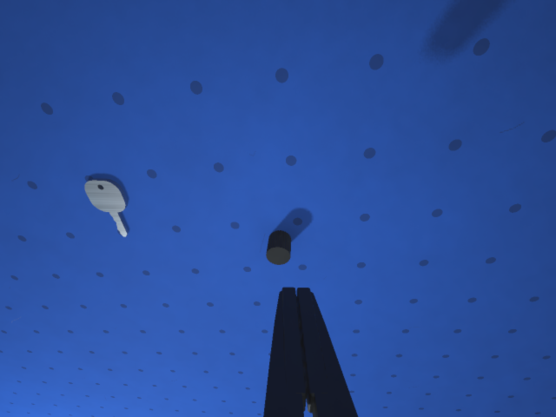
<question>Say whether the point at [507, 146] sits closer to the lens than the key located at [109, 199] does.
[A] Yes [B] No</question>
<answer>[A] Yes</answer>
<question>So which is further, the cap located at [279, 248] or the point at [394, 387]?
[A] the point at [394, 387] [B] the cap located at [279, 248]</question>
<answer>[A] the point at [394, 387]</answer>
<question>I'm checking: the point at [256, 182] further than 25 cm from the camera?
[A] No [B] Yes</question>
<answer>[A] No</answer>
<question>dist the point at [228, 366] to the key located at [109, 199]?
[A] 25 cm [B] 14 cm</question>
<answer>[A] 25 cm</answer>
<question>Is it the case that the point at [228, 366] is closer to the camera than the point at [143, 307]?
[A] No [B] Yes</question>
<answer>[A] No</answer>
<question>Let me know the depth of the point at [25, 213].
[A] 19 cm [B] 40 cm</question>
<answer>[A] 19 cm</answer>
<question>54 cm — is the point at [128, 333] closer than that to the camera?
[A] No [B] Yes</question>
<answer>[B] Yes</answer>
